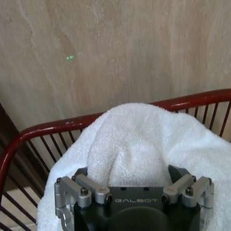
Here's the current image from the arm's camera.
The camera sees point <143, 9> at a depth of 22.8 cm.
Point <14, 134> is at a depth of 33.7 cm.
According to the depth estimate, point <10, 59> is 26.9 cm from the camera.
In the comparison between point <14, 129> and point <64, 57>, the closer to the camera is point <64, 57>.
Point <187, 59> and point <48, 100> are 26.7 cm apart.
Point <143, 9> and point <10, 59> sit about 22.5 cm from each other.
